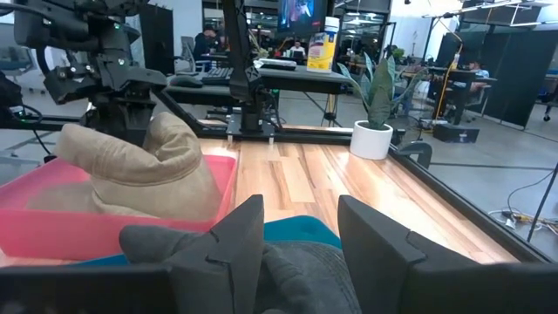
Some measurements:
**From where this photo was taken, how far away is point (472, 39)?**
352 cm

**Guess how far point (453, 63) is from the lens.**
342 cm

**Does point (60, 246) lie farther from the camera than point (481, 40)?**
No

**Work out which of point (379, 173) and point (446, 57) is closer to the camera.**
Point (379, 173)

